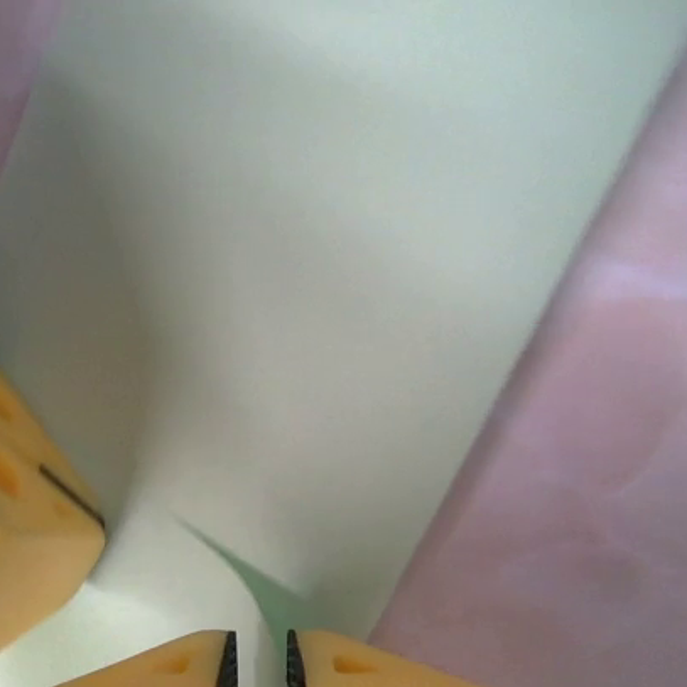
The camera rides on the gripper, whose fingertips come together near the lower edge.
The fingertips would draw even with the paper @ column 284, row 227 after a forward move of 1.6 inches.
